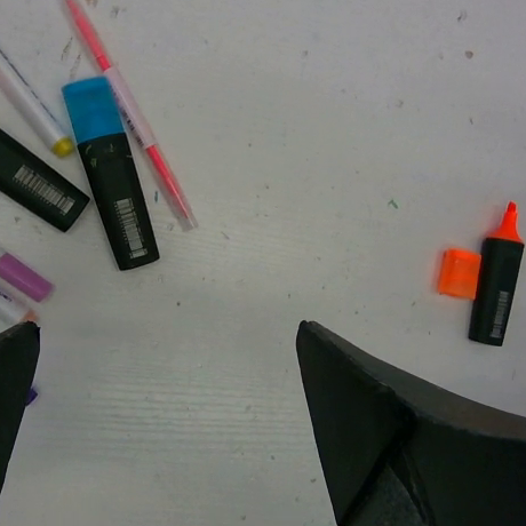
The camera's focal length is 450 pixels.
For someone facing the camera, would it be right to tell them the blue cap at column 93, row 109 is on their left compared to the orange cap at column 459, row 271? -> No.
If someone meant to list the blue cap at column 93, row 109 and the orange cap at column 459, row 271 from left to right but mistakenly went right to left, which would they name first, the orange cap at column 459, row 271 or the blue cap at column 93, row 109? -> The orange cap.
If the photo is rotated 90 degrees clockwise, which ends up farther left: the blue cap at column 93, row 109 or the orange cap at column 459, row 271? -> The orange cap.
